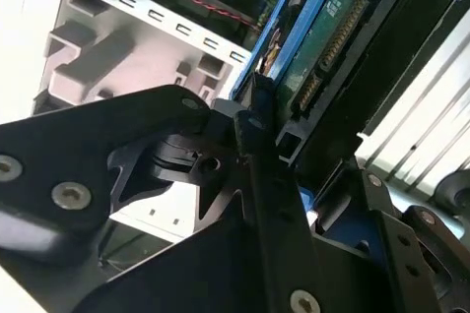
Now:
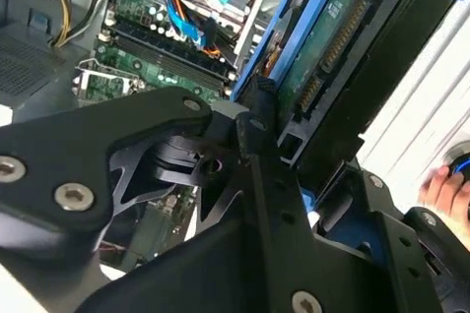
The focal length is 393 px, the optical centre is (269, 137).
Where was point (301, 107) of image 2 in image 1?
moved
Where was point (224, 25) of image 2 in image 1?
out of view
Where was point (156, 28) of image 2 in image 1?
out of view
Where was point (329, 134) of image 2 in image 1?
moved
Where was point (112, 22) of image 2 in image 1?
out of view
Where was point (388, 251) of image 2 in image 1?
on the gripper
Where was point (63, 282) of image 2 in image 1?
on the gripper
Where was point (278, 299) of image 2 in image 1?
on the gripper
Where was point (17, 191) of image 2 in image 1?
on the gripper
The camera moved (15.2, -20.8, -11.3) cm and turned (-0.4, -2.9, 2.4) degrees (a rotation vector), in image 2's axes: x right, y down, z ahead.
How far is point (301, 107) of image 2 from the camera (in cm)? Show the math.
In image 1: it moved, so can't triangulate
Depth ≈ 12.4 cm
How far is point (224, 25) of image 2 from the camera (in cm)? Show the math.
In image 1: out of view, so can't triangulate
Depth ≈ 41.1 cm
